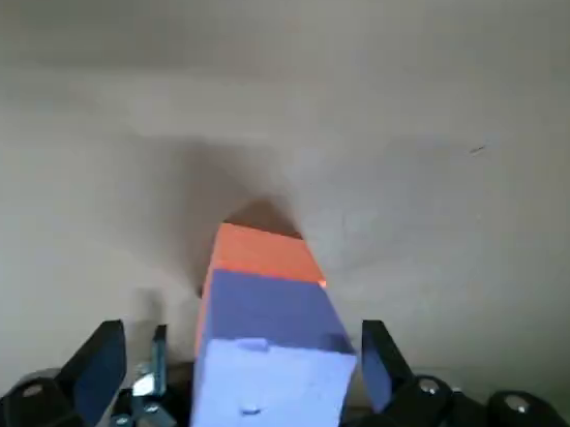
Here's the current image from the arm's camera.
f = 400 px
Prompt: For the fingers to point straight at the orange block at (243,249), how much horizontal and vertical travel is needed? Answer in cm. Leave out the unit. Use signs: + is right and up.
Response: (-0.7, 0.8)

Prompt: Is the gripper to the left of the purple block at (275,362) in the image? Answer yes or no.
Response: Yes

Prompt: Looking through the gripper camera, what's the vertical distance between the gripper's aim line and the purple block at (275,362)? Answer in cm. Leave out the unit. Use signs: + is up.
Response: -1.1

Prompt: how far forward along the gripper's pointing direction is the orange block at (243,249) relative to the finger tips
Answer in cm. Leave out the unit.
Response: 7.7

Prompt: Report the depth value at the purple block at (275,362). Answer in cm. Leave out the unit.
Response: 14.9

